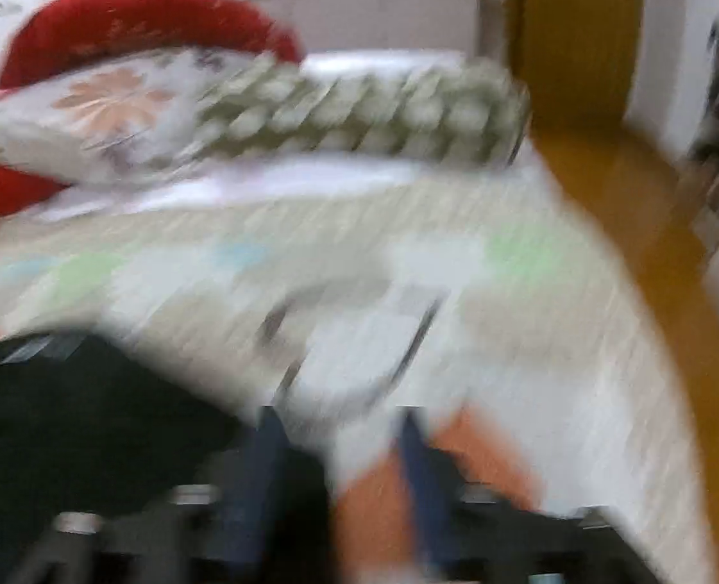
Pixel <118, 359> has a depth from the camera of 250 mm.
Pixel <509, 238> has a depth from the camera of 336 mm.
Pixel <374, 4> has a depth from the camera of 1447 mm.
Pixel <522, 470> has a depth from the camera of 188 mm.
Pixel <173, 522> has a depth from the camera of 61 mm.
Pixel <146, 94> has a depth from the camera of 482 mm.
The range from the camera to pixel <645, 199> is 1562 mm.
